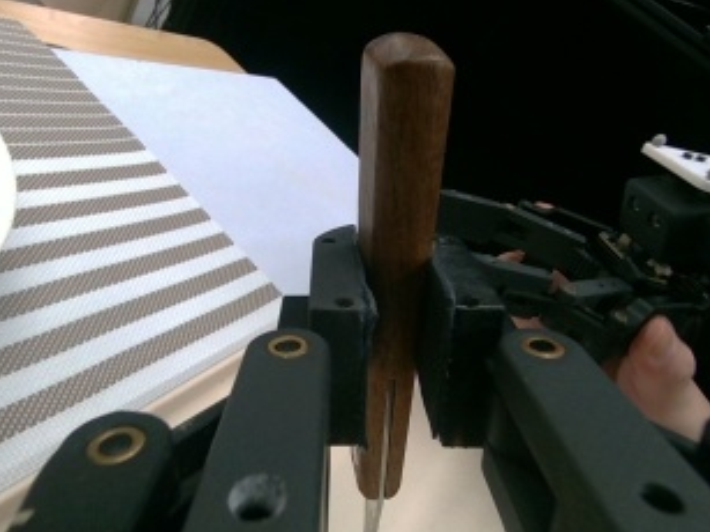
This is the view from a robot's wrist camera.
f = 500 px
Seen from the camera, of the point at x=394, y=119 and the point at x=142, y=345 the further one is the point at x=142, y=345.
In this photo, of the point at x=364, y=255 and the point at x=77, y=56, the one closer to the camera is the point at x=364, y=255.
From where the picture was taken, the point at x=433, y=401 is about 0.087 m away.
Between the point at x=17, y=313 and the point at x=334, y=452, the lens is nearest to the point at x=17, y=313.
